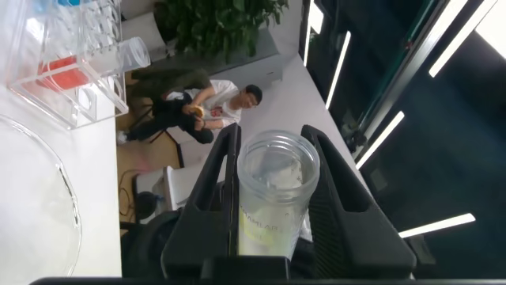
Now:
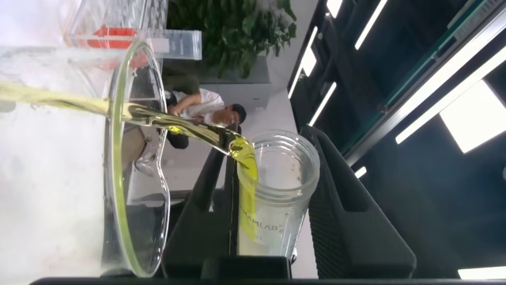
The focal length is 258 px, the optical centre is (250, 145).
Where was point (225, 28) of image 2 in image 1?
[218, 11]
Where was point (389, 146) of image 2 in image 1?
[423, 81]
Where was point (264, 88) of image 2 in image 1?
[275, 60]
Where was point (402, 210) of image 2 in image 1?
[453, 146]
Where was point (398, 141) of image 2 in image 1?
[433, 73]
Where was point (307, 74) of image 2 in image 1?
[318, 32]
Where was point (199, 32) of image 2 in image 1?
[136, 39]
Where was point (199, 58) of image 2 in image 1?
[146, 64]
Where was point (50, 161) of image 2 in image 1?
[24, 208]
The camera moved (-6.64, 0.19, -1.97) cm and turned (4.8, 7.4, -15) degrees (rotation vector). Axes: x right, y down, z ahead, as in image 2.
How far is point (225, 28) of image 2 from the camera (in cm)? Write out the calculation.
Same point in image 1: (218, 11)
Lens distortion: small
Without the rotation = (218, 11) rotated by (-4.8, -7.4, 15) degrees = (218, 28)
Parallax in x = 218 − 225 = -7 px, too small to triangulate
Depth ≈ 263.2 cm
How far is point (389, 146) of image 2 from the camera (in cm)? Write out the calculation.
Same point in image 1: (423, 81)
Lens distortion: small
Without the rotation = (423, 81) rotated by (-4.8, -7.4, 15) degrees = (384, 146)
Parallax in x = 384 − 389 = -5 px, too small to triangulate
Depth ≈ 406.0 cm
